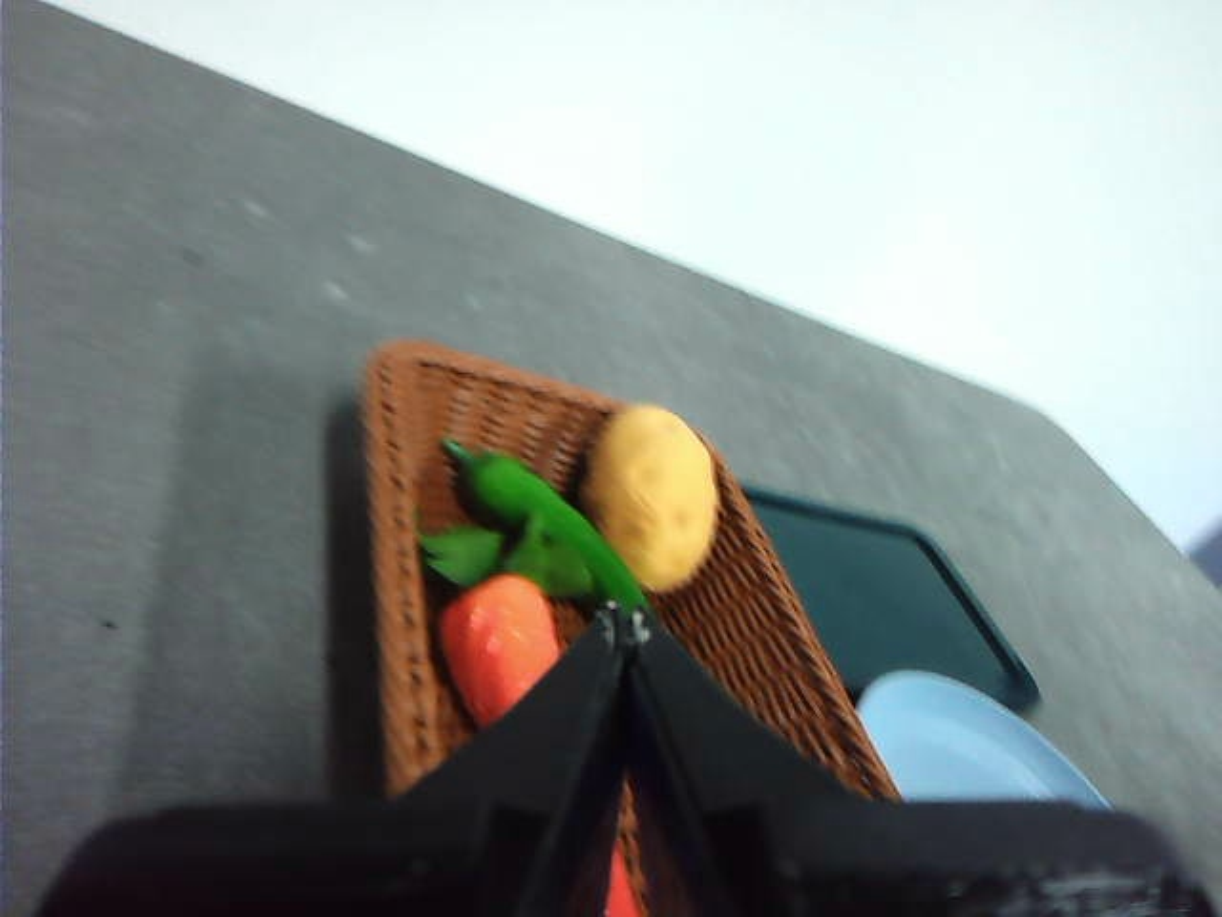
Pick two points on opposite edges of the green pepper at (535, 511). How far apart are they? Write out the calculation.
Real size ≈ 11.8 cm
Edge pixels: (444, 440), (643, 596)
Size in pixels = √((643 - 444)² + (596 - 440)²) = 253 px
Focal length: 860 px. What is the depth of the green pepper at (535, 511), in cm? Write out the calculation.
Distance from the camera = focal length × real size / size in pixels = 860 × 11.8 / 253 = 40.1 cm
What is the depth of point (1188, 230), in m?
0.96
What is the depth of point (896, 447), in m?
0.78
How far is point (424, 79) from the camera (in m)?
0.68
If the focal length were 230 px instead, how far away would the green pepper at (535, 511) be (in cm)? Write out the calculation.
Distance from the camera = focal length × real size / size in pixels = 230 × 11.8 / 253 = 10.7 cm
